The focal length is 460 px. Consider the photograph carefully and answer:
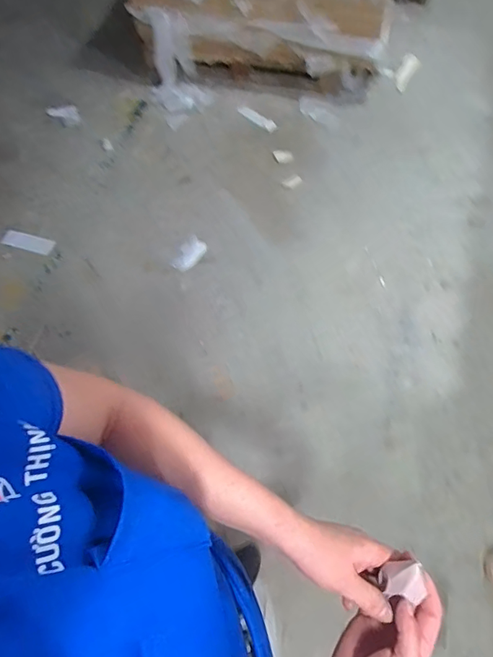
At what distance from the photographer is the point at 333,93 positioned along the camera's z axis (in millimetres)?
2137

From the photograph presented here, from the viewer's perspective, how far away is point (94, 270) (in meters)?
1.677

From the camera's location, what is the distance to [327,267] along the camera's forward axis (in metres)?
1.673

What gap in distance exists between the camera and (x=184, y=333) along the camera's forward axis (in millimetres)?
1591

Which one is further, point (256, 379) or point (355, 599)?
point (256, 379)

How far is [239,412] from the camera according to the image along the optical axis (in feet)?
4.842

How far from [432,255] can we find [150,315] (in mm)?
1095

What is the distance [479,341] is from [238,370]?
0.847 meters

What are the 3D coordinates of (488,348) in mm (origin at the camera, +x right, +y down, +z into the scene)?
(840, 70, 1542)

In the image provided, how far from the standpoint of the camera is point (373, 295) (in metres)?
1.632

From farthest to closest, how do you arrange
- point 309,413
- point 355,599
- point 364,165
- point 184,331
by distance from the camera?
point 364,165, point 184,331, point 309,413, point 355,599

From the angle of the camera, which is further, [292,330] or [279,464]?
[292,330]

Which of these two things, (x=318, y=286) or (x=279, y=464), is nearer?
(x=279, y=464)

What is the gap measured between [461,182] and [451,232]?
0.811 ft

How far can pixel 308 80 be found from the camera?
84.20 inches

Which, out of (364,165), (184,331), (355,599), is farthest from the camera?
(364,165)

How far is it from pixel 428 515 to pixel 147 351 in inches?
39.67

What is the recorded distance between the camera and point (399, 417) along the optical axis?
1385 millimetres

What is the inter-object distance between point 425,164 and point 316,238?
0.635 metres

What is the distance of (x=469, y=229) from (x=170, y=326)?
1235 millimetres

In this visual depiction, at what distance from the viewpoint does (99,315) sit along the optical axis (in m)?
1.612

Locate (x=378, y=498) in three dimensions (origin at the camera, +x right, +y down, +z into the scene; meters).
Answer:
(0.382, 0.493, 1.306)

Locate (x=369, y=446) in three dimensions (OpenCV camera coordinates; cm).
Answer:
(36.9, 35.6, 135.4)
